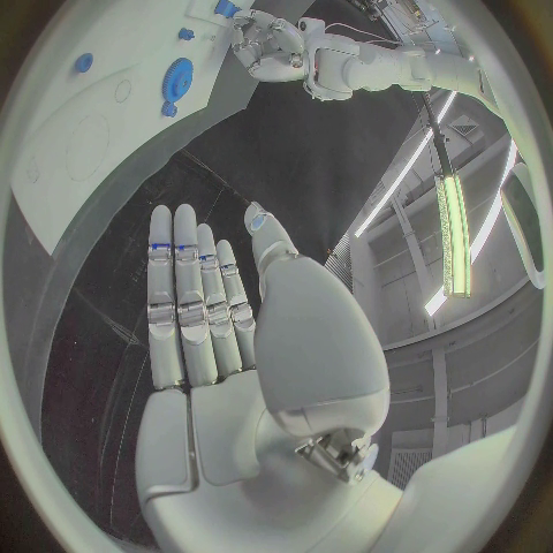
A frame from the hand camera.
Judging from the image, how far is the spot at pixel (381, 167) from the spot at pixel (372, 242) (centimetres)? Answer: 243.3 centimetres
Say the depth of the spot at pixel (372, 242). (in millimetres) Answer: 2869 millimetres
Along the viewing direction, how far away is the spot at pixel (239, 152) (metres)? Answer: 0.769 metres
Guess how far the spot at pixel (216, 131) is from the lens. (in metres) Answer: 0.682 metres
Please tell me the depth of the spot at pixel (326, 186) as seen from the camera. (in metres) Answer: 0.923 metres
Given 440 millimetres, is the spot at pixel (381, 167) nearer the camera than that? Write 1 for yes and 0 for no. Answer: 0
